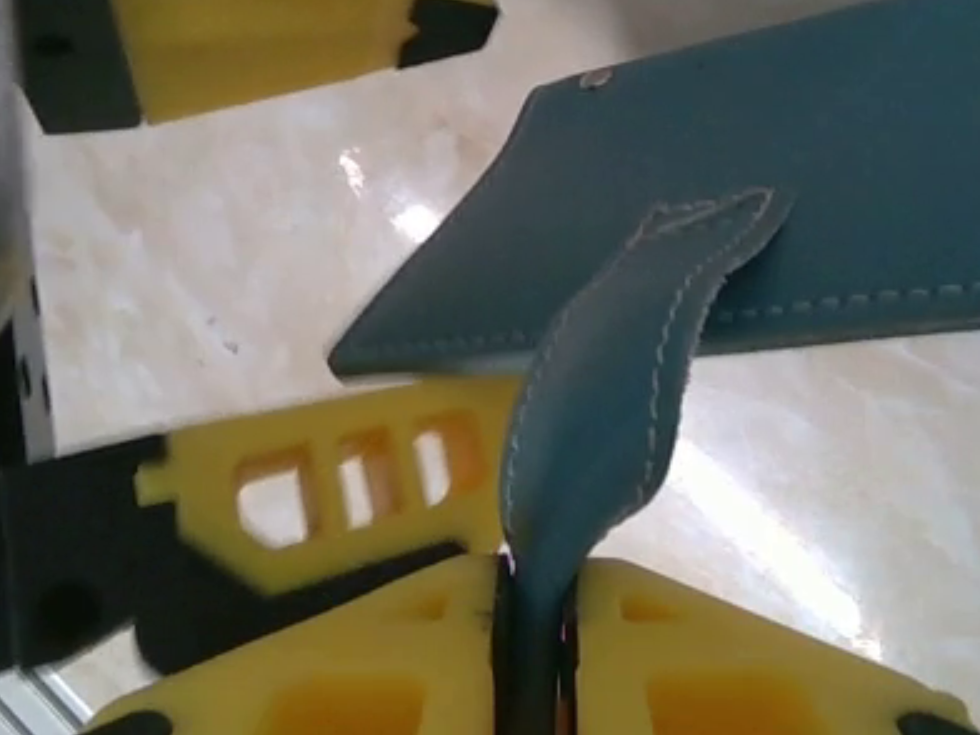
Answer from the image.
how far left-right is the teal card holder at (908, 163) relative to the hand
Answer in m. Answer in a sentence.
To line the gripper up with the teal card holder at (908, 163), it needs to move 0.044 m to the right.
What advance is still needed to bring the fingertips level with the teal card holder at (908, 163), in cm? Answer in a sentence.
Along the tool axis, the teal card holder at (908, 163) sits beyond the tool tip by 3.9 cm.
